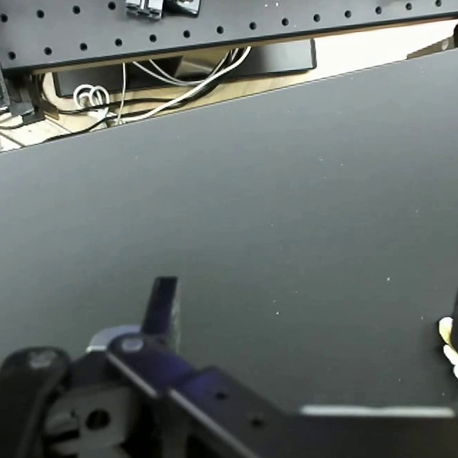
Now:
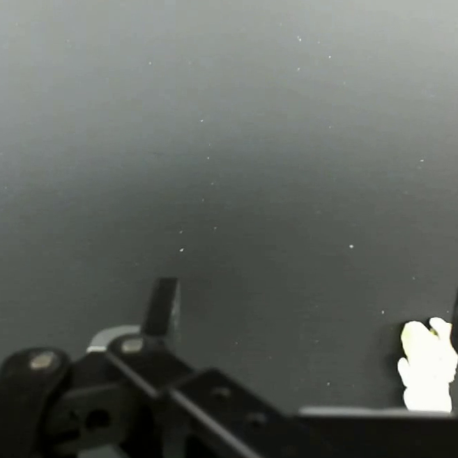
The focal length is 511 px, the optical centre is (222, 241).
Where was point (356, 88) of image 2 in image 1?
[363, 178]
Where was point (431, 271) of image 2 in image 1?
[445, 281]
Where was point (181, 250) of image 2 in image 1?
[277, 314]
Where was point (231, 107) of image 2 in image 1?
[288, 212]
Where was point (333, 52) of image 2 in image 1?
[343, 161]
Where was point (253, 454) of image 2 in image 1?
on the gripper
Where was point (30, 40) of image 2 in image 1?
[154, 206]
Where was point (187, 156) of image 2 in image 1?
[267, 250]
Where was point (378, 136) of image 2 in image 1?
[385, 204]
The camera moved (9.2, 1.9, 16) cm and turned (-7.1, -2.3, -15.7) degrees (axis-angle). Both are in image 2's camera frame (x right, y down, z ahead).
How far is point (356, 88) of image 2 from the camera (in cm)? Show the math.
Match in image 1: (363, 178)
Lens distortion: small
Corrected for the turn = (363, 178) rotated by (7.1, 2.3, 15.7) degrees = (409, 157)
Parallax in y = 157 − 88 = 69 px
Pixels from centre = 157 − 241 = -84 px
Depth = (focal length × move down − pixels from centre × move ahead) ÷ parallax = (511 × 1.9 − (-84) × 16) ÷ 69 = (970.9 − (-1344)) ÷ 69 = 2314.9 ÷ 69 = 33.5 cm
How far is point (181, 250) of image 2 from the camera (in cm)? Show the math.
Match in image 1: (277, 314)
Lens distortion: small
Corrected for the turn = (277, 314) rotated by (7.1, 2.3, 15.7) degrees = (284, 266)
Parallax in x = 284 − 181 = 103 px
Pixels from centre = 284 − 222 = 62 px
Depth = (focal length × move right − pixels from centre × move ahead) ÷ parallax = (511 × 9.2 − 62 × 16) ÷ 103 = (4701.2 − 992) ÷ 103 = 3709.2 ÷ 103 = 36.0 cm
